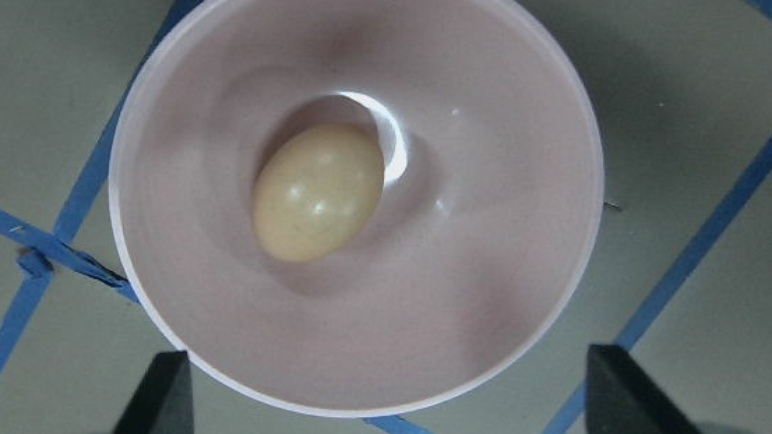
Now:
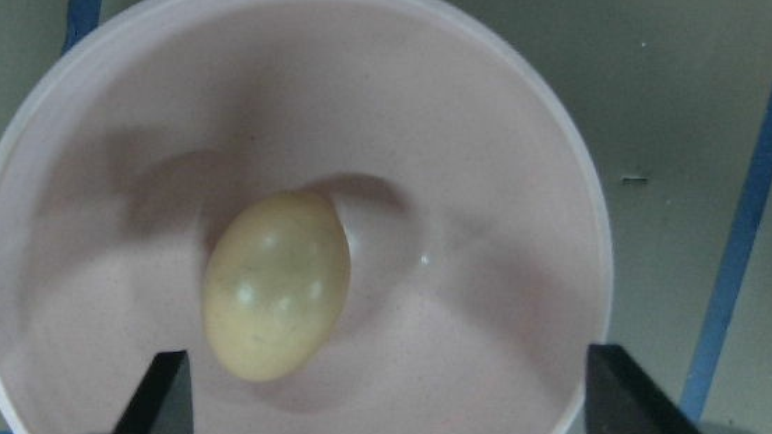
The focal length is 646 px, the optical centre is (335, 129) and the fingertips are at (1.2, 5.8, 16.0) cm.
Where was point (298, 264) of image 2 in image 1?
[346, 183]
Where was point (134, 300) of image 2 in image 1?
[202, 166]
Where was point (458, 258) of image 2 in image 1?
[461, 219]
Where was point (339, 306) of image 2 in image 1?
[363, 224]
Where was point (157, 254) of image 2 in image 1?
[230, 138]
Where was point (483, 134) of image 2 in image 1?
[522, 133]
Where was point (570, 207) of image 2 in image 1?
[571, 209]
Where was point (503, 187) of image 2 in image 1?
[520, 178]
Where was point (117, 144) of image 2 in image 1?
[237, 48]
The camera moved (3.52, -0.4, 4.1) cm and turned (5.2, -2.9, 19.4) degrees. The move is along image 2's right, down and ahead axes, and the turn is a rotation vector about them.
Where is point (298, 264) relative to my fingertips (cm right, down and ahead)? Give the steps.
Same point in image 1: (346, 183)
Lens distortion: small
With the camera's turn undone = (346, 183) rotated by (-5.2, 2.9, -19.4) degrees = (406, 229)
Parallax in x = 406 - 298 = 108 px
Pixels from centre = 406 - 335 = 71 px
Depth = (focal length * move right - pixels from centre * move ahead) / parallax = (646 * 3.52 - 71 * 4.1) / 108 = (2273.92 - 291.1) / 108 = 1982.82 / 108 = 18.4 cm
Right of the camera = (x - centre x) * depth / focal length = (298 - 335) * 18.4 / 646 = -1.1 cm
Down from the camera = (y - centre y) * depth / focal length = (264 - 129) * 18.4 / 646 = 3.8 cm
From the fingertips = (right, down, depth) - fingertips = (-1.1, 3.8, 18.4) - (1.2, 5.8, 16.0) = (-2.3, -2.0, 2.4) cm
Between the fingers? no
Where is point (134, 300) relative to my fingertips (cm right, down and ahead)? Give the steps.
Same point in image 1: (202, 166)
Lens distortion: small
With the camera's turn undone = (202, 166) rotated by (-5.2, 2.9, -19.4) degrees = (263, 261)
Parallax in x = 263 - 134 = 129 px
Pixels from centre = 263 - 335 = -72 px
Depth = (focal length * move right - pixels from centre * move ahead) / parallax = (646 * 3.52 - (-72) * 4.1) / 129 = (2273.92 - (-295.2)) / 129 = 2569.12 / 129 = 19.9 cm
Right of the camera = (x - centre x) * depth / focal length = (134 - 335) * 19.9 / 646 = -6.2 cm
Down from the camera = (y - centre y) * depth / focal length = (300 - 129) * 19.9 / 646 = 5.3 cm
From the fingertips = (right, down, depth) - fingertips = (-6.2, 5.3, 19.9) - (1.2, 5.8, 16.0) = (-7.4, -0.5, 3.9) cm
Between the fingers? no
